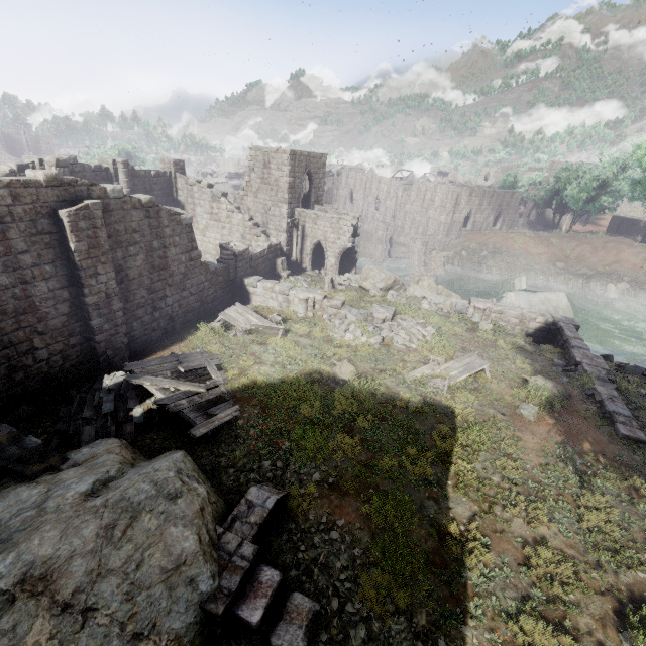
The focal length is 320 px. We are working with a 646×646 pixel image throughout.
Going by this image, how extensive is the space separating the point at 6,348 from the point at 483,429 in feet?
51.6

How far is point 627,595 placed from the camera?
6844 mm

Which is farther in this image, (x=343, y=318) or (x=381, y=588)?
(x=343, y=318)

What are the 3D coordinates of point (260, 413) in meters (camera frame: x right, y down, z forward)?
(-2.24, 3.26, 11.65)

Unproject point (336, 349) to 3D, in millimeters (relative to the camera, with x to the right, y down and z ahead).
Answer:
(677, 1329, 16047)

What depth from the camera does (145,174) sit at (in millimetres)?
23484

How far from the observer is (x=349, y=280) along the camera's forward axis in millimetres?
27531

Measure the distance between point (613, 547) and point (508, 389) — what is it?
6.36 metres

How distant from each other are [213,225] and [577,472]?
2616cm

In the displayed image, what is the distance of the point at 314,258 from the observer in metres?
33.3

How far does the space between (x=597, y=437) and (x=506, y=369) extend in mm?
4286

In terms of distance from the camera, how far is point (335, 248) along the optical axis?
28.0 m

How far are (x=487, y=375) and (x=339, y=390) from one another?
644 centimetres

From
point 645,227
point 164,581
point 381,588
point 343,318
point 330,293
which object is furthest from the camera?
point 645,227

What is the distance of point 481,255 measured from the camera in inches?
1750

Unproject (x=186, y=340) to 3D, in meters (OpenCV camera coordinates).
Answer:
(-6.87, 0.89, 16.22)

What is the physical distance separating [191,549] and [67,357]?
32.4 feet

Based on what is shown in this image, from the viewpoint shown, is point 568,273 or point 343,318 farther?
point 568,273

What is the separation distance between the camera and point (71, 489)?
6.93m

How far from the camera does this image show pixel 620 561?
739 centimetres

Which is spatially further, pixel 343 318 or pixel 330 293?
pixel 330 293

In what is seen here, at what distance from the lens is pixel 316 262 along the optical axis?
33.3 metres

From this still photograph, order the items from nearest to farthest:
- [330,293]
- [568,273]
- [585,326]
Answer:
[330,293], [585,326], [568,273]
